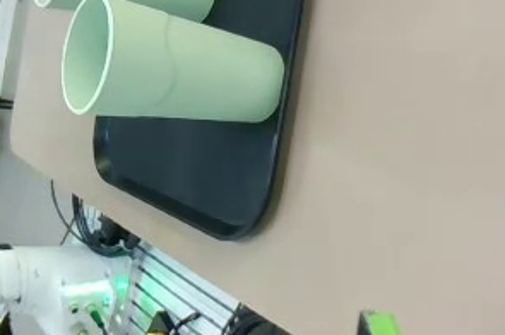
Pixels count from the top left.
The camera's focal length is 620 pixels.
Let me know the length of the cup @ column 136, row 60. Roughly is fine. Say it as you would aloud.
one hundred seventy-one millimetres
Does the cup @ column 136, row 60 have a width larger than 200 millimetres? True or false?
false
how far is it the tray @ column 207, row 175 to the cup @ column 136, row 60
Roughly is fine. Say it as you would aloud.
one hundred ninety millimetres
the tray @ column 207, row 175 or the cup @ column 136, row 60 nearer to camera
the cup
